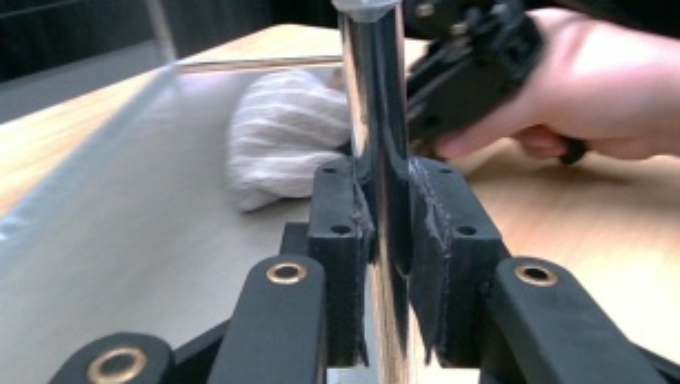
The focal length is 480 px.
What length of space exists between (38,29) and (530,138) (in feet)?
6.125

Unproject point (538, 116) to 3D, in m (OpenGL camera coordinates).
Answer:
(0.108, 0.041, -0.260)

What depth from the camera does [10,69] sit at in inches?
64.01

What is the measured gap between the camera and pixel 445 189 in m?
0.093

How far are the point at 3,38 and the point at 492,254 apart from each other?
1.976 m

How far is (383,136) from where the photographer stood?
9.0 centimetres

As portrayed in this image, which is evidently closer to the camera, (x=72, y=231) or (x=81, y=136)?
(x=72, y=231)

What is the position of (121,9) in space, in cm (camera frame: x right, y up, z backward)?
(-79.3, 66.1, -170.9)

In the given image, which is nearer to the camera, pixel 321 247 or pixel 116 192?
pixel 321 247

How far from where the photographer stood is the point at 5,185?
1.272ft

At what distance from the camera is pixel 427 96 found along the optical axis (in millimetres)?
261

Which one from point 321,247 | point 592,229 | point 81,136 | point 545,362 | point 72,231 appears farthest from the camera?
point 81,136

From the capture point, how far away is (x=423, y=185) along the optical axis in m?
0.096

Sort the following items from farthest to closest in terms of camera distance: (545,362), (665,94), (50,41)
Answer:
(50,41)
(665,94)
(545,362)

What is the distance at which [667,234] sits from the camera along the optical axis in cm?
26.9

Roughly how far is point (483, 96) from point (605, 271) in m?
0.110

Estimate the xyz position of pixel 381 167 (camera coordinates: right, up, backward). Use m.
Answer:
(0.008, 0.005, -0.092)

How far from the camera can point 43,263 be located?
11.61 inches

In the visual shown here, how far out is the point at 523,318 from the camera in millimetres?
64

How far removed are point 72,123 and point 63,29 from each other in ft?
4.847

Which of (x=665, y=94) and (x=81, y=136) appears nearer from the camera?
(x=665, y=94)

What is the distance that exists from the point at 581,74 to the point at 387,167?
0.201 meters
